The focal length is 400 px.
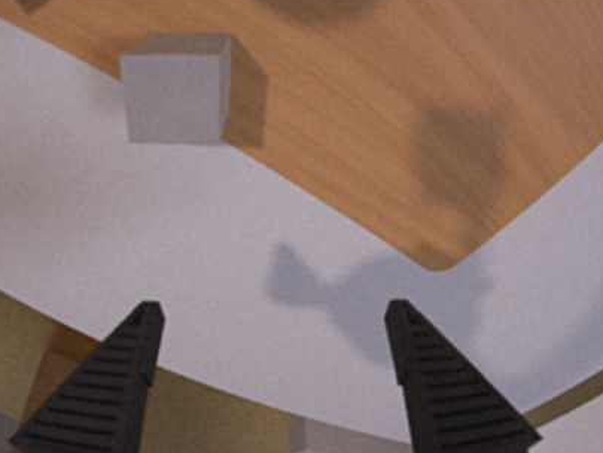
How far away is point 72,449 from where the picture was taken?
7.3 cm

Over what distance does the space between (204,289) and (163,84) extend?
0.156 metres

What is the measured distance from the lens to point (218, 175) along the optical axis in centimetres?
19.5

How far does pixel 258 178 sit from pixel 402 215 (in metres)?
0.082

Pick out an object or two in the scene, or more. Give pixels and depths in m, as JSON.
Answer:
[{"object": "cube", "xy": [177, 87], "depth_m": 0.128}]

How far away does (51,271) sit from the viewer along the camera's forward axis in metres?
0.237

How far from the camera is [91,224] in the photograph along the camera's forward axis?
0.694 feet

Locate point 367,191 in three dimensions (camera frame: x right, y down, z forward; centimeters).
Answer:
(3.4, -1.8, 20.4)

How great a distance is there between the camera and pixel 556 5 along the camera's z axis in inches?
5.39

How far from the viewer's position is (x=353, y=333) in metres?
0.290

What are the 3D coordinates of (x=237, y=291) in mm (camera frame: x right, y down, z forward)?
(-42, 42, 254)

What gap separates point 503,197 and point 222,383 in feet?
0.923

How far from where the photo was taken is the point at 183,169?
192 millimetres

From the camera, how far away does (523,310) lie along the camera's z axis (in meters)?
0.286
